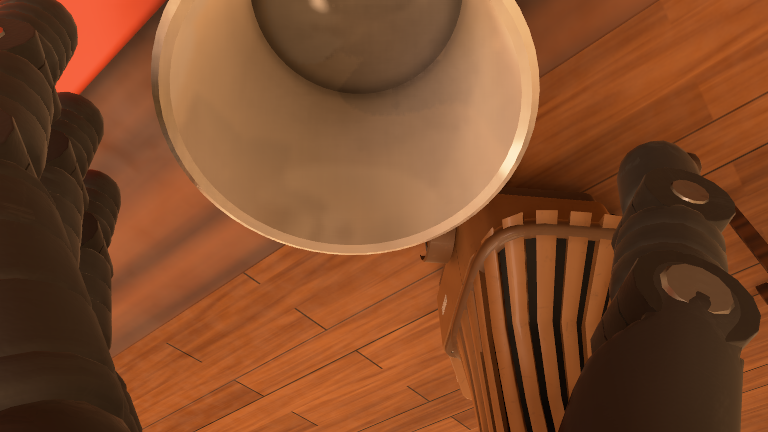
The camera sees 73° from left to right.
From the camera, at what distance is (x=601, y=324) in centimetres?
10.2

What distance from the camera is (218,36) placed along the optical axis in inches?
6.08

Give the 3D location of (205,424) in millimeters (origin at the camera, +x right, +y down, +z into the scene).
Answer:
(-640, 748, 1870)

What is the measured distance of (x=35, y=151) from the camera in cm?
7.9

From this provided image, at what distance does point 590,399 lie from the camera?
3.03 inches

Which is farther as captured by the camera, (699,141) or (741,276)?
(741,276)

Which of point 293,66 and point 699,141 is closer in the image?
point 293,66

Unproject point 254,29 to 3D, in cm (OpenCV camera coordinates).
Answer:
(-4.8, -6.9, 19.3)

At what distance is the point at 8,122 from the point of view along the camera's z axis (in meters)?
0.070

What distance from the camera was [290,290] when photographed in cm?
141.1

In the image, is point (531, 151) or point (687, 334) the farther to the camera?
point (531, 151)

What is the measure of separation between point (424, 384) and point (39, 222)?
176.1 cm

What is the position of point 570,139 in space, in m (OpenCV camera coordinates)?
(0.398, -0.163, 1.112)

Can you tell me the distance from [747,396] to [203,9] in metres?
2.228

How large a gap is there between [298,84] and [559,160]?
3.388ft

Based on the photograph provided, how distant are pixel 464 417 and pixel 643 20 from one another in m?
1.428

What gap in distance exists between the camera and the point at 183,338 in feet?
5.054

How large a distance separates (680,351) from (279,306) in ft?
4.704

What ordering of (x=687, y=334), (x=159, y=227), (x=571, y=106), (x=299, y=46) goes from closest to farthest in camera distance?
(x=687, y=334) → (x=299, y=46) → (x=159, y=227) → (x=571, y=106)

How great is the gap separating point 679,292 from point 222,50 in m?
0.137

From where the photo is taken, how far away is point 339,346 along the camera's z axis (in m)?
1.579

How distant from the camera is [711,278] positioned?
0.092 m

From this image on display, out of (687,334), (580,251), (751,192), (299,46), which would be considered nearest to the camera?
(687,334)
